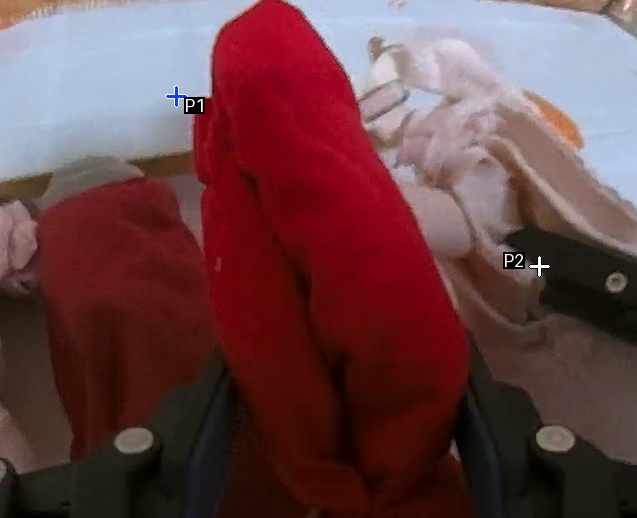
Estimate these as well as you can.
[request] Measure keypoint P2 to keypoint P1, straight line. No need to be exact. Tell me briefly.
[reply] About 25cm.
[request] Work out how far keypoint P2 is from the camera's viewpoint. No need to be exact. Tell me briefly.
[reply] It's 13cm away.
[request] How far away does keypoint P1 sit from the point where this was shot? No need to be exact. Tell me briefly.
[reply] About 30cm.
